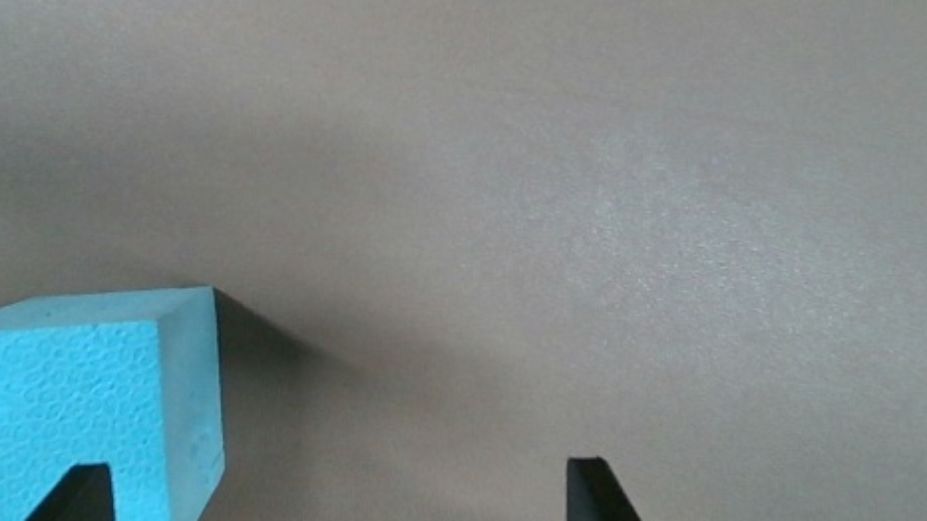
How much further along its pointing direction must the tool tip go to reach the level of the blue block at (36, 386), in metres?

I'd say 0.021 m.

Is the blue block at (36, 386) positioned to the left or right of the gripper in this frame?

Left, I think.

